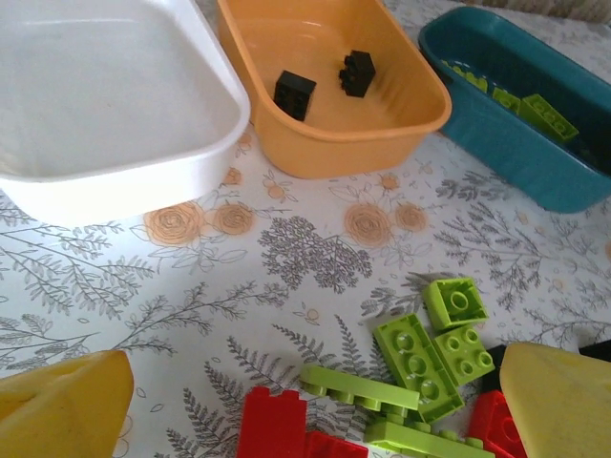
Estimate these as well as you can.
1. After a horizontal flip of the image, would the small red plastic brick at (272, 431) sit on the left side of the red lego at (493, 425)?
no
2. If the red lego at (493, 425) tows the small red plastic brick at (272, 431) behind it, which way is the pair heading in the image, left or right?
right
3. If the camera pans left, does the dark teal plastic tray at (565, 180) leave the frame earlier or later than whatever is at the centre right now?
earlier
